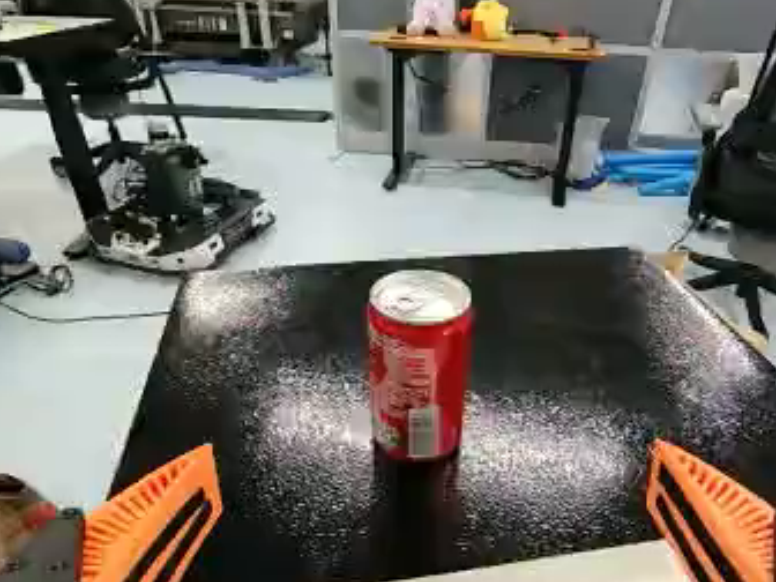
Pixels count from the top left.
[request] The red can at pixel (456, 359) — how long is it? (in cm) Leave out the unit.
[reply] 11.3
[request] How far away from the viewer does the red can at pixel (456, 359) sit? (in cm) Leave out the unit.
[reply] 29.9
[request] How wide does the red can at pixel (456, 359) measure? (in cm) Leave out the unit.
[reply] 5.6
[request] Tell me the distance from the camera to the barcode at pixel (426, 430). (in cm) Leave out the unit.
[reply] 32.0
